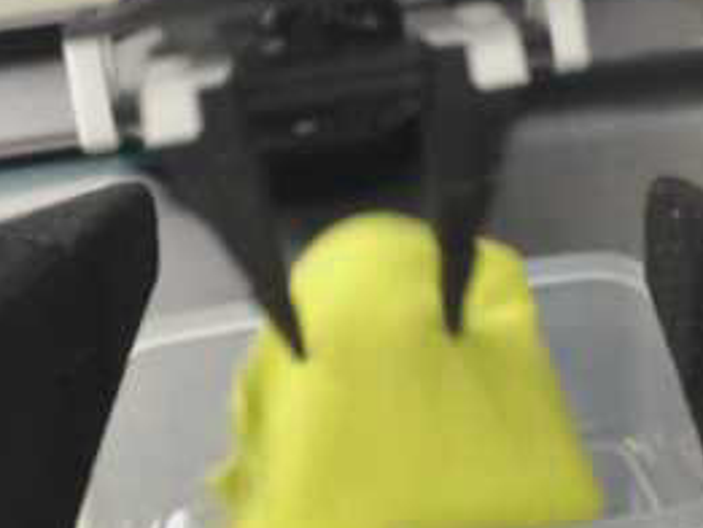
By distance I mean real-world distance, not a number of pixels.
How far is it from the spot at pixel (125, 208) over to the spot at pixel (152, 408)? ~18.0 inches.
Estimate how far from the lens the spot at pixel (152, 408) is. ~23.7 inches.
Looking at this photo, is the spot at pixel (130, 443) farther from the camera than the spot at pixel (486, 95)? Yes or no? Yes.
which is nearer, the spot at pixel (192, 526) or the spot at pixel (259, 219) The spot at pixel (259, 219).
What depth would a depth sensor at the camera report for the spot at pixel (125, 208)? ~5.8 inches.
What depth would a depth sensor at the camera report for the spot at pixel (381, 171)? ~31.1 inches.
